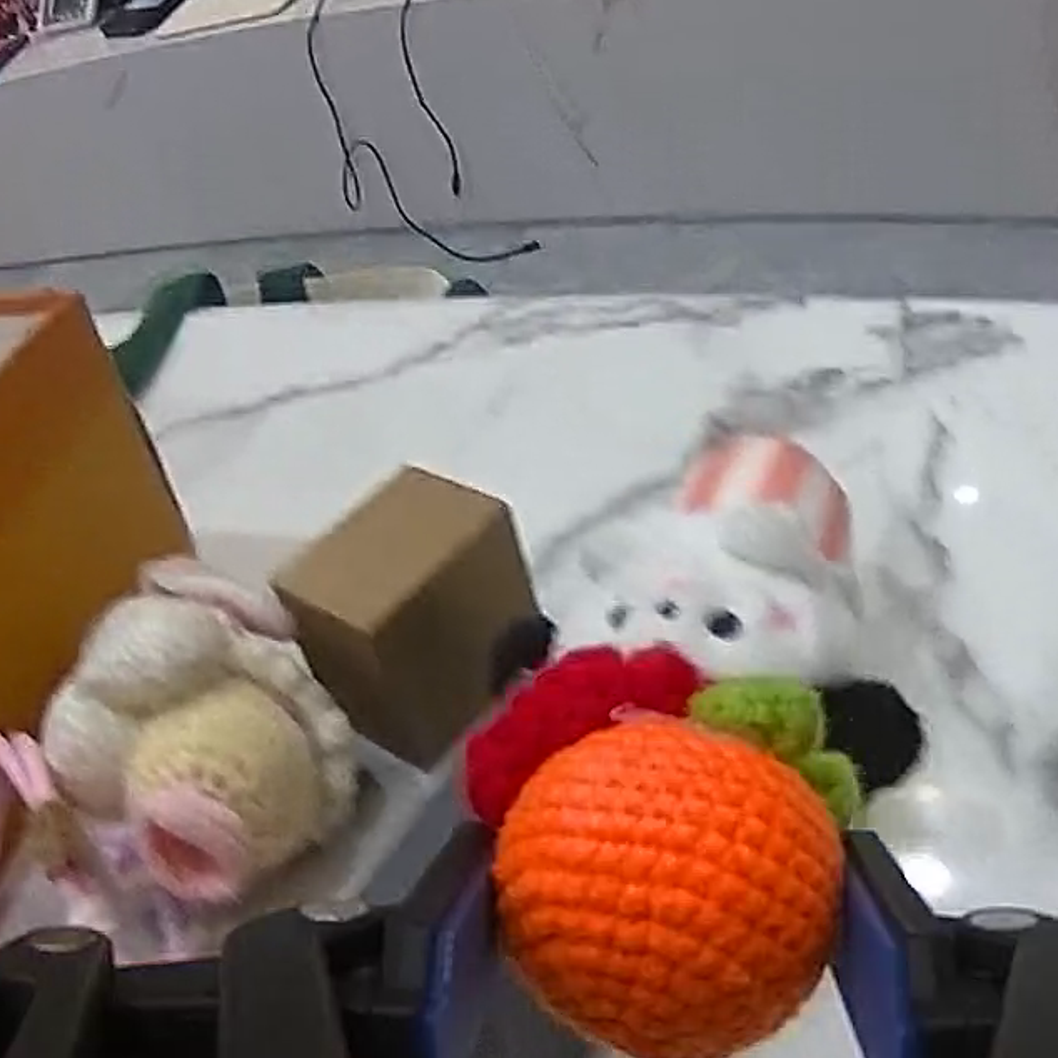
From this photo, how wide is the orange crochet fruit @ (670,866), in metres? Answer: about 0.035 metres
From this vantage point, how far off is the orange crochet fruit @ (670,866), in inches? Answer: about 4.6 inches
